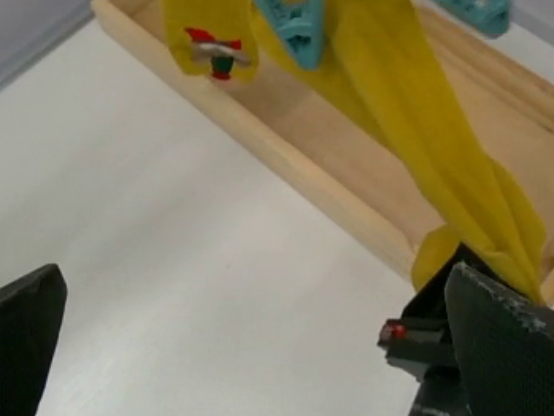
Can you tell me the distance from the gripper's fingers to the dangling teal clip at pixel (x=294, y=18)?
124 millimetres.

